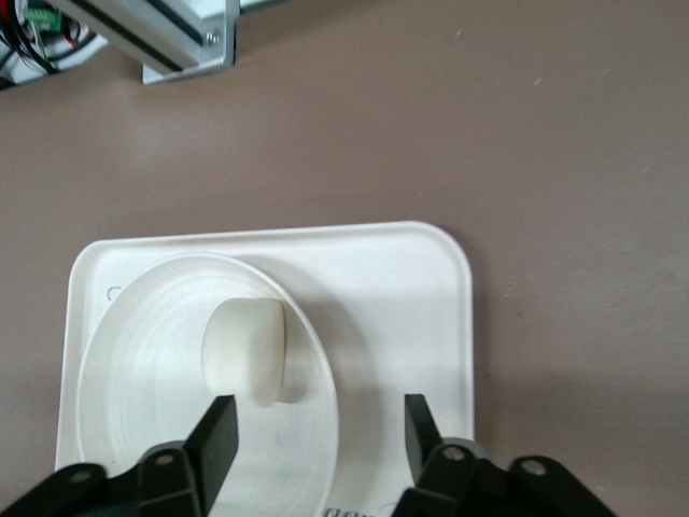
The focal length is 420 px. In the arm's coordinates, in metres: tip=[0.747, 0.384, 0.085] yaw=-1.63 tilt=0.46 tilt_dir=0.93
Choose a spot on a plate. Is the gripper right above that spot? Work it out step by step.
Plate: at (144, 395)
Spot straight below the gripper: (382, 379)
Error right in the picture ≈ -0.179 m
Error up in the picture ≈ -0.019 m
Picture right, in the arm's axes = (cos(yaw), sin(yaw)) = (cos(-1.63), sin(-1.63)) = (-0.059, -0.998)
Picture up, in the arm's axes = (-sin(yaw), cos(yaw)) = (0.998, -0.059)
Move = error right · picture right + error up · picture up = -0.179 · (-0.059, -0.998) + (-0.019) · (0.998, -0.059) = (-0.008, 0.180) m
Goal = tip + move = (0.747, 0.384) + (-0.008, 0.180) = (0.739, 0.564) m
Distance to move = √((-0.008)² + 0.180²) = 0.180 m
Lined up (within 0.02 m)? 0.180 ≥ 0.02, so no
